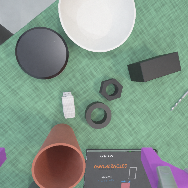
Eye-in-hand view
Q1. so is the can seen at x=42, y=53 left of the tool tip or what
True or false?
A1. true

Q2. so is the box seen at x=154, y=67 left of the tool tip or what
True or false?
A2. false

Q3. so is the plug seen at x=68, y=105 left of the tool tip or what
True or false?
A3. true

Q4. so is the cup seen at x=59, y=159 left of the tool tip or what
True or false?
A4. true

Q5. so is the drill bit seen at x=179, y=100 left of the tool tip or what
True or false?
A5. false

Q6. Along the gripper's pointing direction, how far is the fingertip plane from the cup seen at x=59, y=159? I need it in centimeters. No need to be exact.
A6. around 13 centimeters

